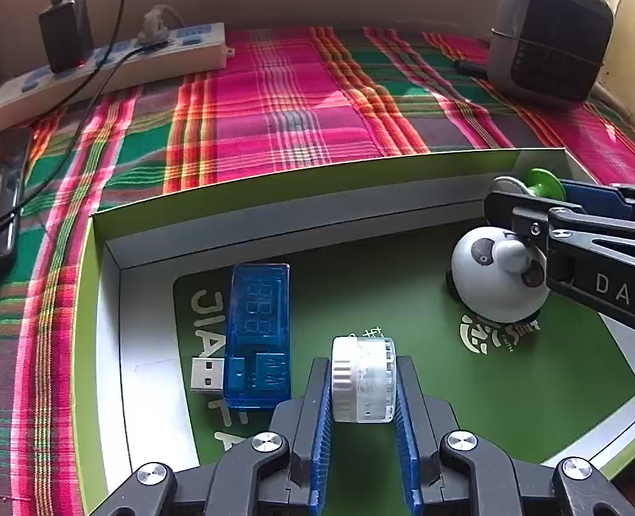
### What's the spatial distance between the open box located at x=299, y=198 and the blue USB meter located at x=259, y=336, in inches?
2.4 in.

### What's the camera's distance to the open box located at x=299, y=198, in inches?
6.1 in.

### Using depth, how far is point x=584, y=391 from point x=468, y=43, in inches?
17.0 in.

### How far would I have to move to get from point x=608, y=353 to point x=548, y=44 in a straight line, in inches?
10.5 in.

